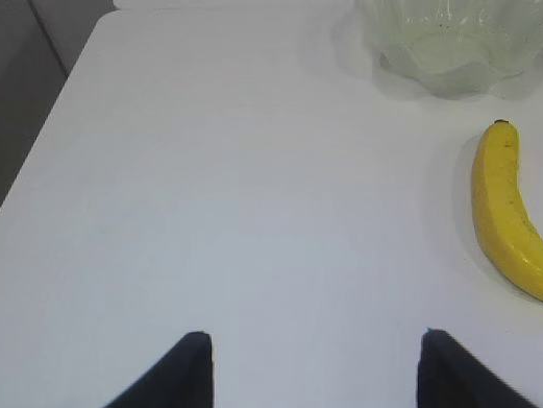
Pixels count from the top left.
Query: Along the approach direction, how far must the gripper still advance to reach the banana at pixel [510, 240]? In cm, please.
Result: 25 centimetres
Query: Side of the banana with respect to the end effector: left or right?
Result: right
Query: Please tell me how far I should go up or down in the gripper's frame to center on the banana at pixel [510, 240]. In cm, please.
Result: down by 7 centimetres
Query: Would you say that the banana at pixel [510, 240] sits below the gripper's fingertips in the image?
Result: no
